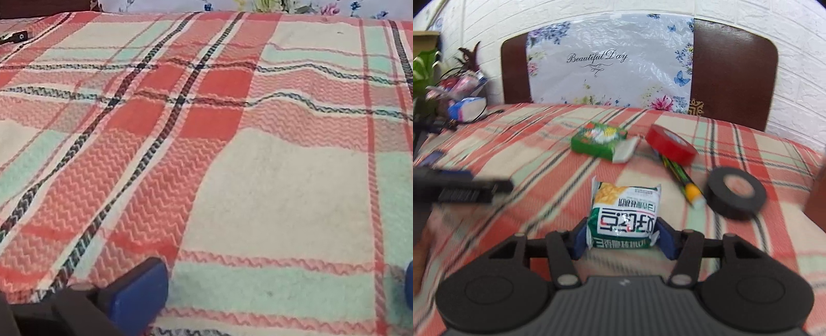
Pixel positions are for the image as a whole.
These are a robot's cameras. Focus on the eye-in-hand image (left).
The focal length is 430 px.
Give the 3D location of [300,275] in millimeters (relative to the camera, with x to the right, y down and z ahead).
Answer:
(33, 39, 152)

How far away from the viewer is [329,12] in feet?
1.40

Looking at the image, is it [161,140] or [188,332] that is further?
[161,140]

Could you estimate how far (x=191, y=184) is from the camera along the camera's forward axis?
0.652ft

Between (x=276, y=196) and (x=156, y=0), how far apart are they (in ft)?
1.16

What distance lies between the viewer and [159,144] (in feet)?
0.75

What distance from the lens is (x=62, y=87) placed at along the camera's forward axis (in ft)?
0.97

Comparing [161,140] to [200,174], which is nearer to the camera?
[200,174]

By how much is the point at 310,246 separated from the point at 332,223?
16 millimetres

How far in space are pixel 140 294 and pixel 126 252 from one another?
4.8 cm

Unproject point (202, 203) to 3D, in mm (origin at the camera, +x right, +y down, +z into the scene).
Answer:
(-2, 15, 188)

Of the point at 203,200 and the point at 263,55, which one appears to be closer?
the point at 203,200

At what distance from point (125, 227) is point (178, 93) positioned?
0.389ft

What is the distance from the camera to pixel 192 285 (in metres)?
0.15

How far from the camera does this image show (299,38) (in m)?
0.34

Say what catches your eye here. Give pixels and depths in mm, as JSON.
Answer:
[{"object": "plaid bed", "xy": [297, 168], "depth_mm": 202}]

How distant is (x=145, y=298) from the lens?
4.96 inches

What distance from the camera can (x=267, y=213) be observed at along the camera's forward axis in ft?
0.59
